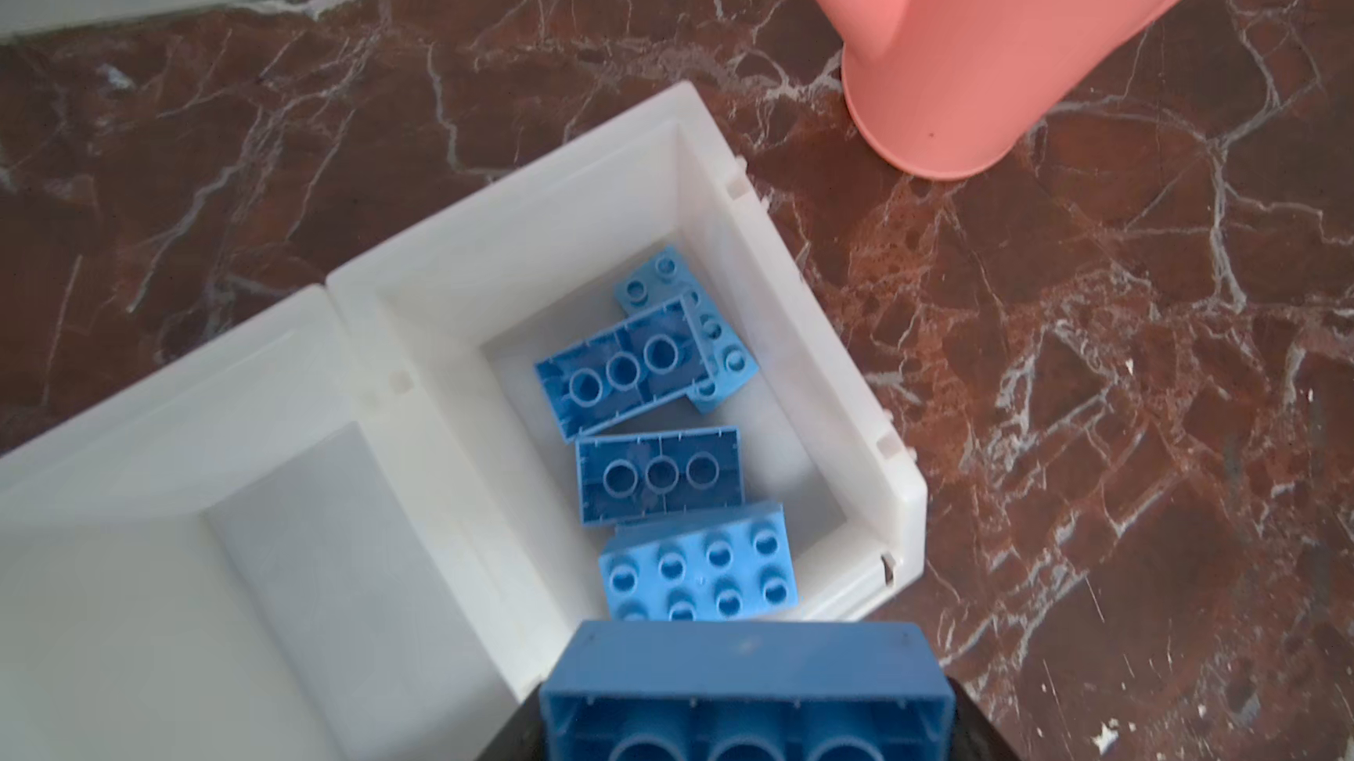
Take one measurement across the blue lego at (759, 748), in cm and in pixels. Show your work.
Physical size ~ 6.1 cm
Endpoints: (547, 747), (947, 750)
Size in pixels = sqrt((947 - 547)**2 + (750 - 747)**2) = 400 px
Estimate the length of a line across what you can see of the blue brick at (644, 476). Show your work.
Physical size ~ 6.4 cm
Endpoints: (578, 482), (741, 468)
Size in pixels = sqrt((741 - 578)**2 + (482 - 468)**2) = 164 px
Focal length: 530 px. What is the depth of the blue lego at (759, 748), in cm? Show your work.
Distance = focal length * physical size / size in pixels = 530 * 6.1 / 400 = 8.1 cm
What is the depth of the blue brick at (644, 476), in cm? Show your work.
Distance = focal length * physical size / size in pixels = 530 * 6.4 / 164 = 20.7 cm
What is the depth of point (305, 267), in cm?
22.1
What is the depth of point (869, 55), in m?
0.211
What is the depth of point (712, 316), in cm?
22.4
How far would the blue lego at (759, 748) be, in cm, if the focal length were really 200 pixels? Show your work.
Distance = focal length * physical size / size in pixels = 200 * 6.1 / 400 = 3.0 cm
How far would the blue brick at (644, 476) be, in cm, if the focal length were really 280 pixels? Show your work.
Distance = focal length * physical size / size in pixels = 280 * 6.4 / 164 = 10.9 cm
